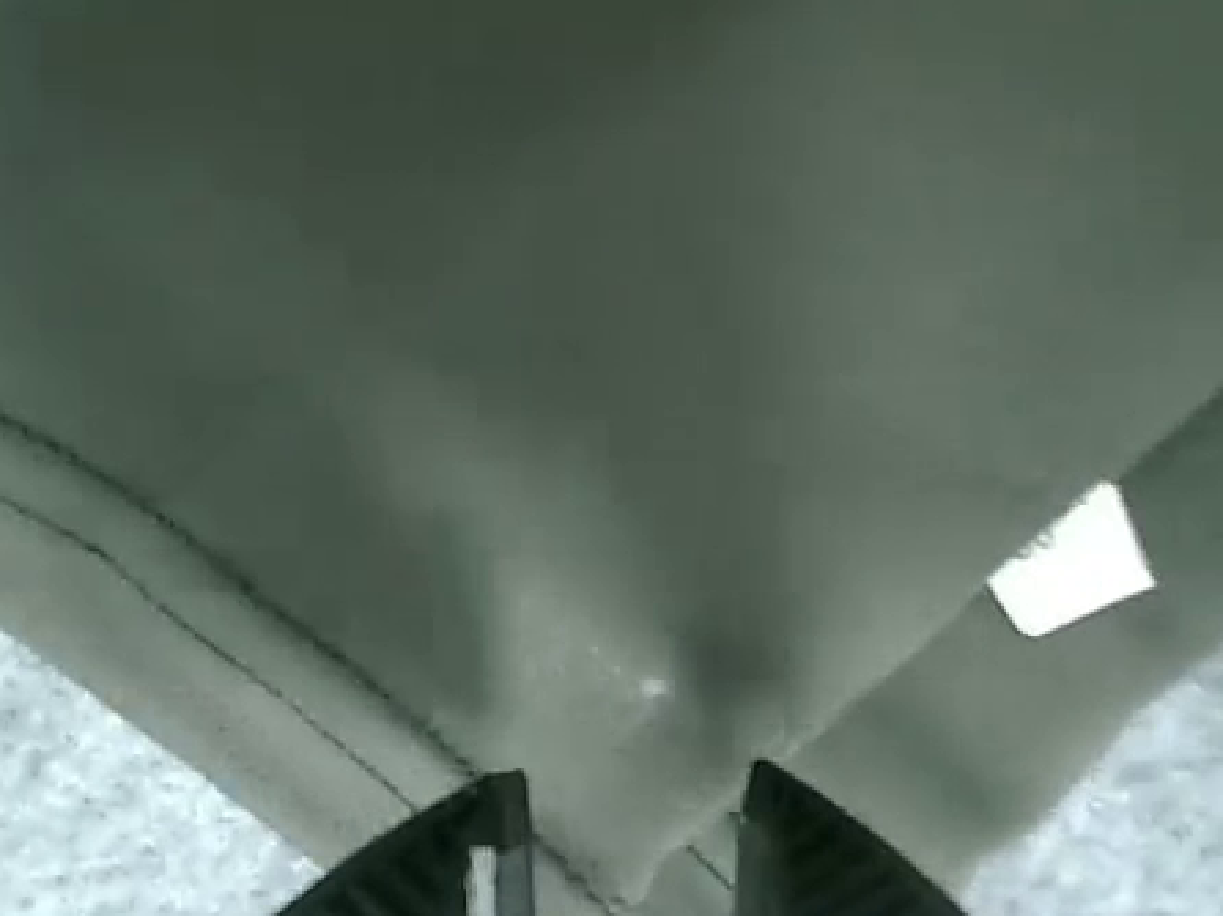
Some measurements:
(1) Across the image, toward the olive shirt located at [555, 346], which way does the small white label located at [1070, 558] need to go? Left or right?
Solution: Left.
(2) Tell me if the small white label located at [1070, 558] is up or down from the olive shirt located at [555, 346] in this photo.
Solution: Down.
